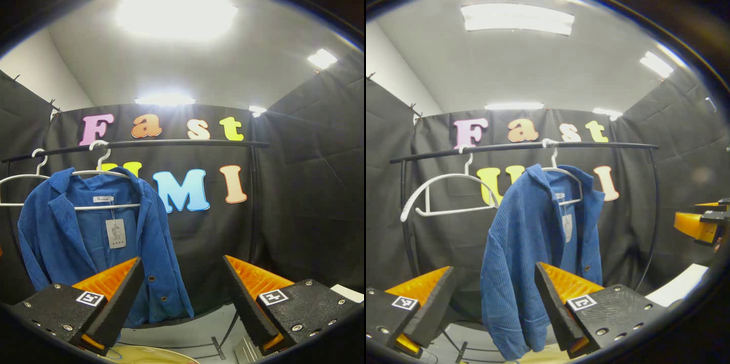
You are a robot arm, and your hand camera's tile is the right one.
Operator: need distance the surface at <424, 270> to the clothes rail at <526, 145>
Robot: 119.4 cm.
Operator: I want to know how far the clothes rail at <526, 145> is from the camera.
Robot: 49.8 cm.
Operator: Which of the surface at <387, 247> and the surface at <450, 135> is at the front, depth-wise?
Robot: The surface at <387, 247>.
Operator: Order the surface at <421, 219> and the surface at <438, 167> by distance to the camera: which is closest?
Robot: The surface at <421, 219>.
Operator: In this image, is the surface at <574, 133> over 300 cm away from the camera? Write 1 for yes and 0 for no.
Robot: 0
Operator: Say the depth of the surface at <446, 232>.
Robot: 87.4 cm.
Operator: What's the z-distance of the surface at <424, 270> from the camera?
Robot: 74.1 cm.
